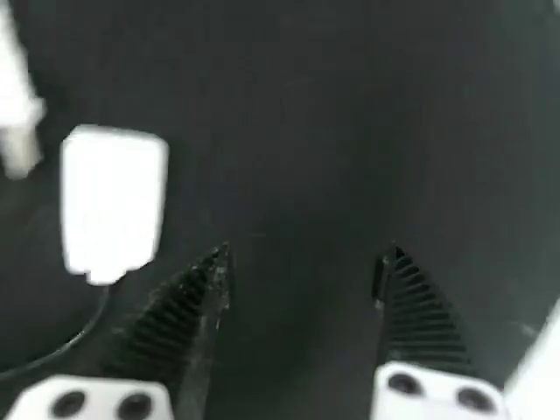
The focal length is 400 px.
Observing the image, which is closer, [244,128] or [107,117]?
[107,117]

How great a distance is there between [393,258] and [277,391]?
0.498 ft

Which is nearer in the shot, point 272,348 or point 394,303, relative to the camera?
point 394,303

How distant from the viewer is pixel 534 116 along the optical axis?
258 millimetres

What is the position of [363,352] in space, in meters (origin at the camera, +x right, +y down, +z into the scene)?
(0.056, 0.093, 0.251)

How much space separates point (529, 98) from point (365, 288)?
6.27 inches

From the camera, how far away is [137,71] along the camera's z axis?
0.151m

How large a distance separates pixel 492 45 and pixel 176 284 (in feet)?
0.719

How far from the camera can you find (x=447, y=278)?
26.4cm

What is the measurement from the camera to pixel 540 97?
251 mm

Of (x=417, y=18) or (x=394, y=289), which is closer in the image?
(x=394, y=289)

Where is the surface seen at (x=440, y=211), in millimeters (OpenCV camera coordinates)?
(101, 4, 245)

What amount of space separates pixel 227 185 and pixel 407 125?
10.3cm

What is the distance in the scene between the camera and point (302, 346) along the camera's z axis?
9.03 inches

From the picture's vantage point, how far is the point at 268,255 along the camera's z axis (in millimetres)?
203

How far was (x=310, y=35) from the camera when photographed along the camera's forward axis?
0.176 meters

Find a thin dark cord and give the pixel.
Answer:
(66, 346)

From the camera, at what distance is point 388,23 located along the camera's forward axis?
19.1cm
